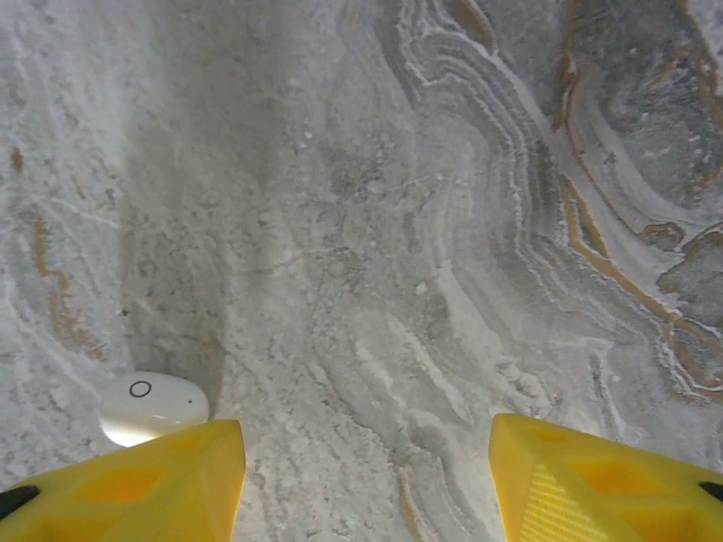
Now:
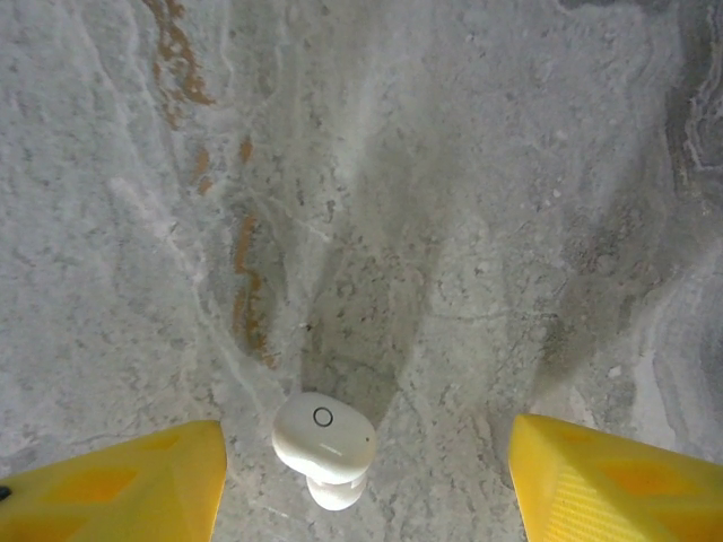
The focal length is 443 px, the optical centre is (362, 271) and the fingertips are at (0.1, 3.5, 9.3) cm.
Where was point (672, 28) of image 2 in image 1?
out of view
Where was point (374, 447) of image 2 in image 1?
[208, 412]
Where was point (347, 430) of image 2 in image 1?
[167, 396]
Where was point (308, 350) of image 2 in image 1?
[131, 335]
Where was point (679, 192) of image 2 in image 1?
[417, 109]
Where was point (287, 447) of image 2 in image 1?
[115, 427]
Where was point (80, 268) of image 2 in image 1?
out of view
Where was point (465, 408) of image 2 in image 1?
[295, 357]
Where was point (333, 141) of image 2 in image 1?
[94, 134]
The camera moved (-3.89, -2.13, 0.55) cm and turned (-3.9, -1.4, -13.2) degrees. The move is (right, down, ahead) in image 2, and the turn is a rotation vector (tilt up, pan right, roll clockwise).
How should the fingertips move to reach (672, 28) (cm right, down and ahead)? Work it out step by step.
Match in image 1: out of view, so can't triangulate
Depth ≈ 7.7 cm
Right of the camera = (x - centre x) * depth / focal length = (672 - 362) * 7.7 / 443 = 5.4 cm
Down from the camera = (y - centre y) * depth / focal length = (28 - 271) * 7.7 / 443 = -4.2 cm
Offset = (right, down, depth) - fingertips = (5.4, -4.2, 7.7) - (0.1, 3.5, 9.3) = (5.3, -7.7, -1.6) cm
Between the fingers? no
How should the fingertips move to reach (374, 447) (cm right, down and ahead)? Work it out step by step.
Match in image 1: (208, 412)
Lens distortion: small
Without the rotation = (208, 412) rotated by (3.9, 1.4, 13.2) degrees = (198, 342)
Shift in x = 198 - 374 = -176 px
Pixels from centre = 198 - 362 = -164 px
Depth = (focal length * move right - pixels from centre * move ahead) / shift = (443 * (-3.89) - (-164) * 0.55) / (-176) = (-1723.27 - (-90.2)) / (-176) = -1633.07 / (-176) = 9.3 cm
Right of the camera = (x - centre x) * depth / focal length = (374 - 362) * 9.3 / 443 = 0.3 cm
Down from the camera = (y - centre y) * depth / focal length = (447 - 271) * 9.3 / 443 = 3.7 cm
Offset = (right, down, depth) - fingertips = (0.3, 3.7, 9.3) - (0.1, 3.5, 9.3) = (0.2, 0.2, 0.0) cm
Between the fingers? yes
